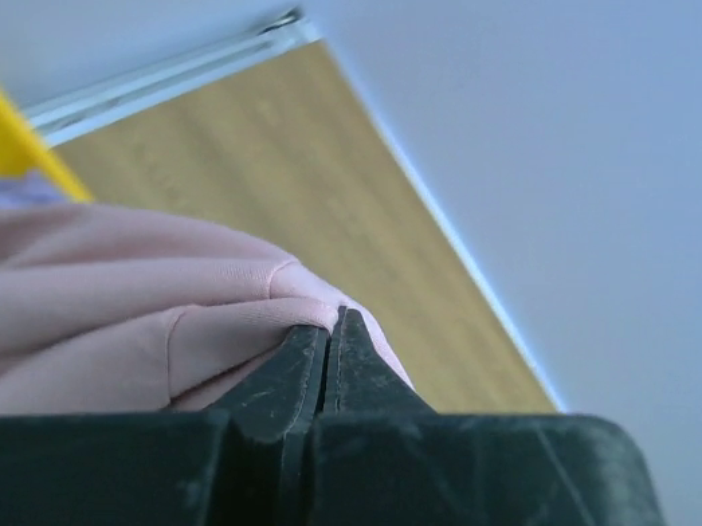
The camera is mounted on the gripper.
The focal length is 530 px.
I want to know how far the pink t-shirt at (125, 313) is from the camera. Measure in mm. No need to be exact. Don't use digits.
Answer:
one hundred forty millimetres
I want to know how far the spot at (133, 73) is from the camera. Measure in mm. No need to be exact. Don't use digits.
Answer:
five hundred twenty-two millimetres
I want to know how far the spot at (606, 24) is from the camera. Measure in mm. No need to be exact. Don't use digits.
Answer:
five hundred one millimetres
I want to know how far the spot at (282, 152) is from the camera. Measure in mm. No need to be exact. Don't use digits.
Answer:
six hundred one millimetres
I want to know how far the spot at (573, 306) is from the camera. Measure in mm. No need to be exact. Don't use digits.
Answer:
six hundred ninety-nine millimetres
I want to know how far the spot at (106, 14) is from the camera. Measure in mm. No need to be exact. Don't use digits.
Answer:
four hundred sixteen millimetres
